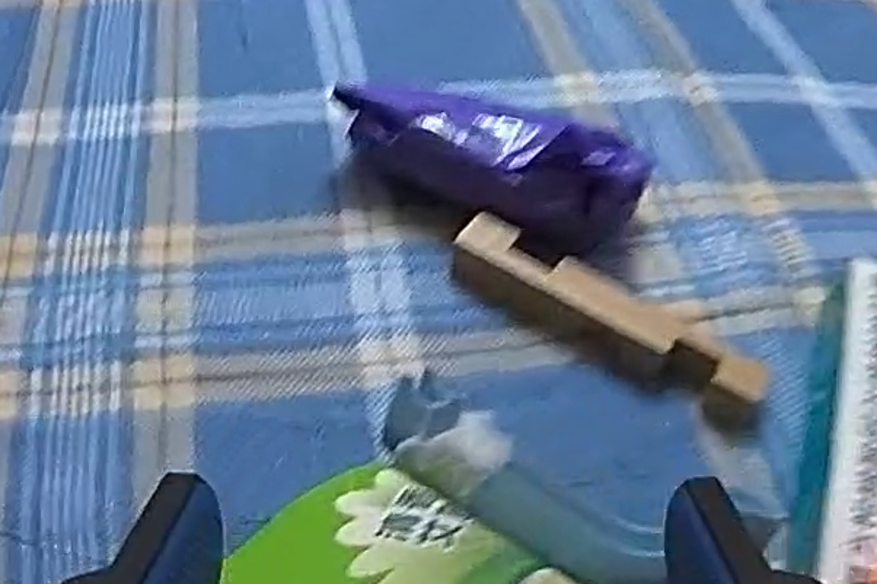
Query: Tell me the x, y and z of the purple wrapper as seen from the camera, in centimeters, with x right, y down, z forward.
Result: 2.1, -1.9, 19.8
